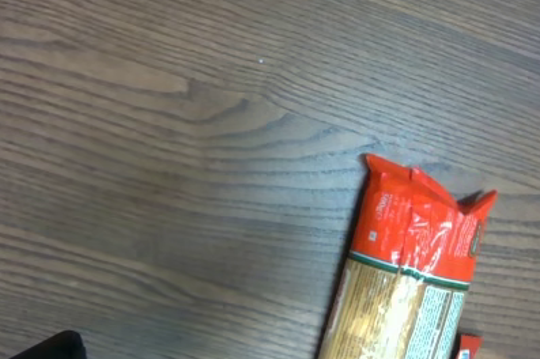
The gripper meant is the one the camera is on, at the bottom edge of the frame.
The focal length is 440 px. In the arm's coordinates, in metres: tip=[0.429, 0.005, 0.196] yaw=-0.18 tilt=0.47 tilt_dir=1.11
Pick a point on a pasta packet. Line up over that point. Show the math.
Pasta packet: at (399, 322)
Spot straight below the gripper: (269, 250)
Error right in the image ≈ 0.078 m
Error up in the image ≈ -0.042 m
Image right, in the arm's axes = (cos(yaw), sin(yaw)) = (cos(-0.18), sin(-0.18)) = (0.984, -0.179)
Image up, in the arm's axes = (-sin(yaw), cos(yaw)) = (0.179, 0.984)
Move = error right × image right + error up × image up = 0.078 × (0.984, -0.179) + (-0.042) × (0.179, 0.984) = (0.069, -0.055) m
Goal = tip + move = (0.429, 0.005) + (0.069, -0.055) = (0.498, -0.050) m
Distance to move = √(0.069² + (-0.055)²) = 0.088 m
Lined up already (within 0.02 m)? 0.088 ≥ 0.02, so no
